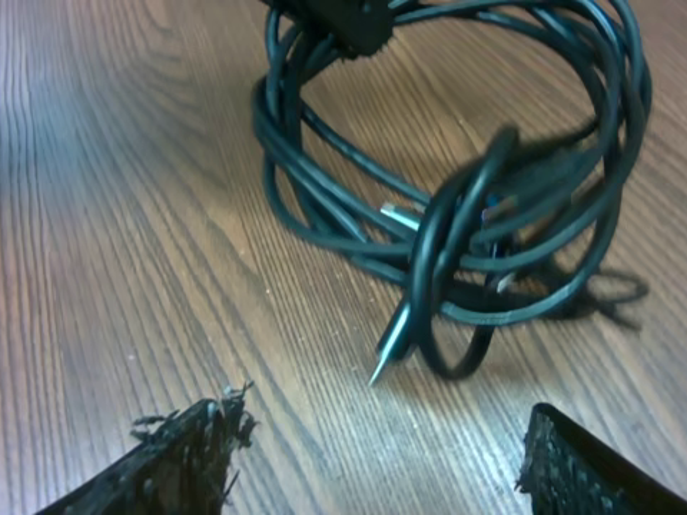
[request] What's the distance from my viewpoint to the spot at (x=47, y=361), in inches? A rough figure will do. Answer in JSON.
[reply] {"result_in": 11}
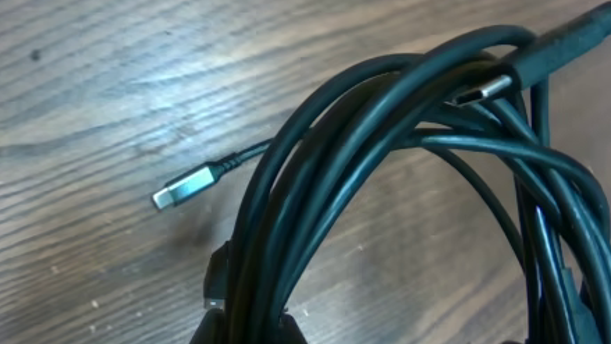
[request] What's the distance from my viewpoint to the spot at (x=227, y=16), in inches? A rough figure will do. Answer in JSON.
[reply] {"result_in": 9}
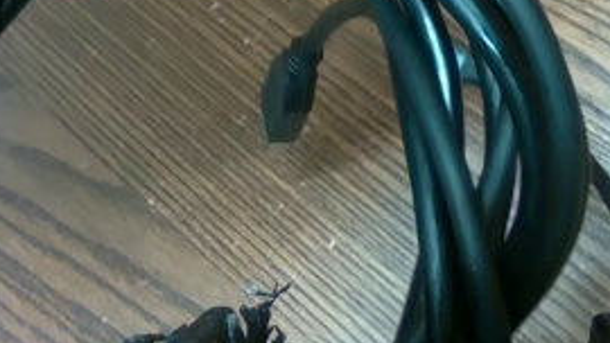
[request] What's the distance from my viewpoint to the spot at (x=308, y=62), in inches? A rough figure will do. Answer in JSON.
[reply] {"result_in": 10}
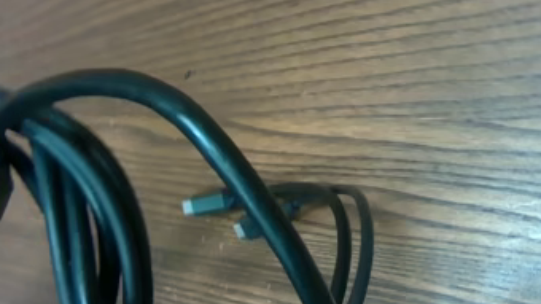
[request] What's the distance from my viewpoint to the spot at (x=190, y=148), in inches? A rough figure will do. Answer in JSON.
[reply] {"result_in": 12}
